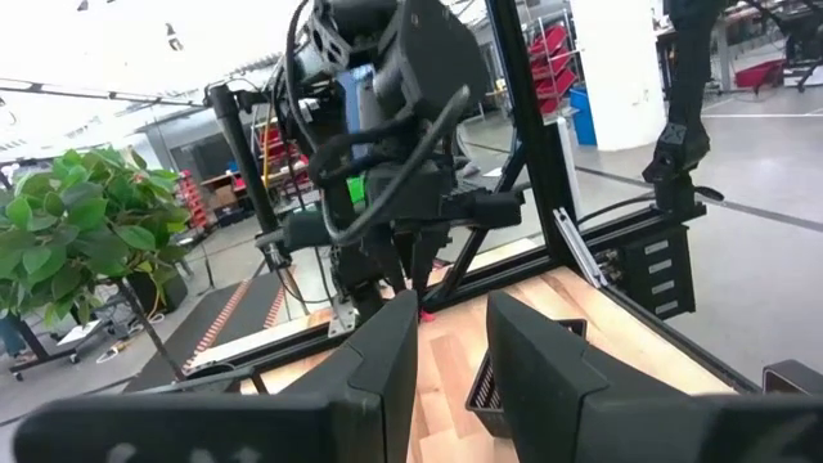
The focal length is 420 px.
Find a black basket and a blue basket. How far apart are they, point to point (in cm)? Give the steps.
Black basket: at (484, 405), depth ≈ 46.0 cm
Blue basket: at (584, 124), depth ≈ 477.1 cm
Gap across the image ≈ 238.0 cm
Depth gap = 477.1 - 46.0 = 431.1 cm
Straight-line distance = √(gap across the image² + depth gap²) = √(238.0² + 431.1²) = 492.4 cm
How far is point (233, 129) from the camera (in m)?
1.066
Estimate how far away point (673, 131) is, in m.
0.715
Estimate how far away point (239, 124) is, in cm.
107.6
